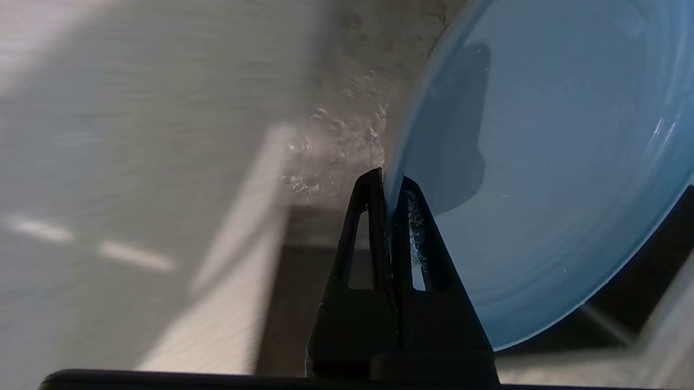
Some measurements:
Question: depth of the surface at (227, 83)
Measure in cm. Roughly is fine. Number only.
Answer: 18

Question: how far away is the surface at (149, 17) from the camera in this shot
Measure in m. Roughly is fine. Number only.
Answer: 0.15

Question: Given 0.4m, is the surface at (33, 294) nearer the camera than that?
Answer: Yes.

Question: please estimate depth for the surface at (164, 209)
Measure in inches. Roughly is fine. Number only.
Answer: 7

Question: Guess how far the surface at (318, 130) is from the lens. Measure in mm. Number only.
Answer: 206

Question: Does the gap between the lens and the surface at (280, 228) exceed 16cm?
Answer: Yes.

